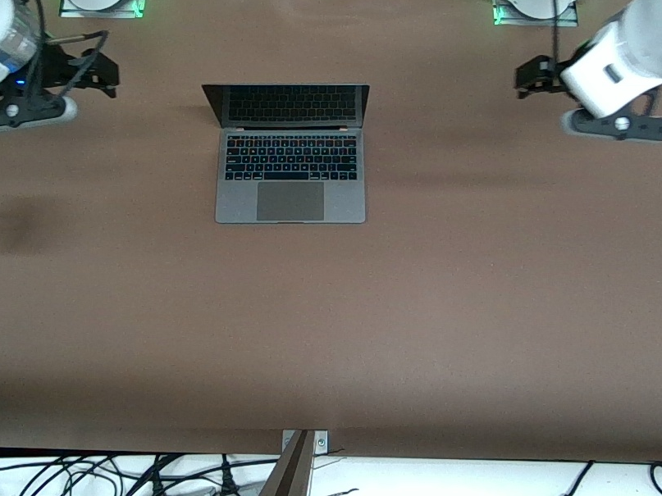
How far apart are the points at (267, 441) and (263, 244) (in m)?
0.364
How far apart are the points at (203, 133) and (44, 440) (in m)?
0.656
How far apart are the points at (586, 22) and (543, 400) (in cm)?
84.9
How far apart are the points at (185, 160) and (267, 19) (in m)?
0.385
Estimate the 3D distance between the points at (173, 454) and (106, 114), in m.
0.707
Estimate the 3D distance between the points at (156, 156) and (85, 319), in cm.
35.5
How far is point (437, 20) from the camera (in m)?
1.244
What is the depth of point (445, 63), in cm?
121.0
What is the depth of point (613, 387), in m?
0.989
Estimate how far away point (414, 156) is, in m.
1.140
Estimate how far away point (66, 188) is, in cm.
111.7
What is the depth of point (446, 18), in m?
1.247
